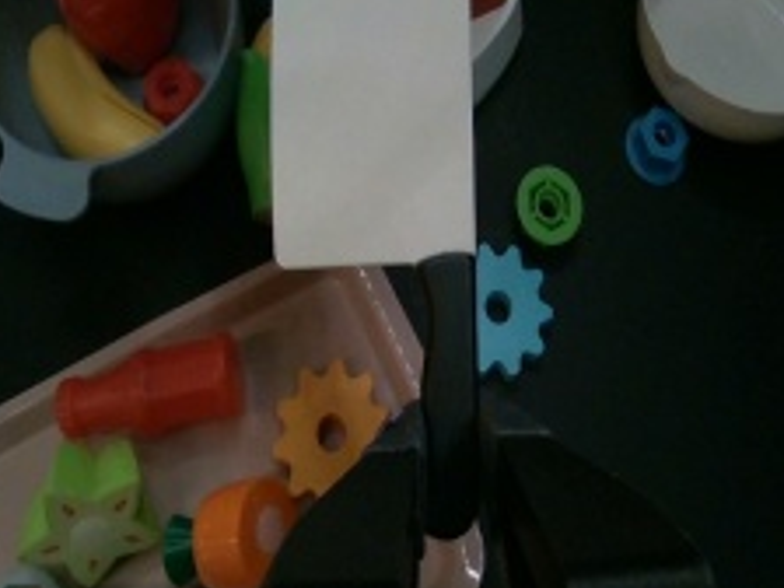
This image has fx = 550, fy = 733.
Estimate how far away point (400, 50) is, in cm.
11.6
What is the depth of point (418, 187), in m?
0.117
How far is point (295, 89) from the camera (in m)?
0.116
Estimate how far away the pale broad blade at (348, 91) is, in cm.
11.6
